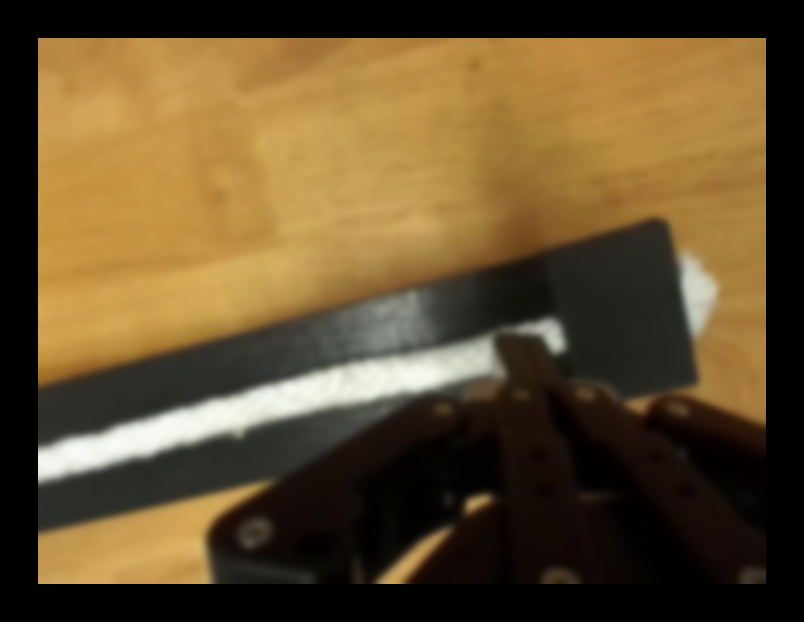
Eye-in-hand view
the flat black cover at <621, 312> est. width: 4.9 cm.
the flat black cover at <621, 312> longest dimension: 6.9 cm.
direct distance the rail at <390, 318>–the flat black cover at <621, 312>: 9.5 cm.
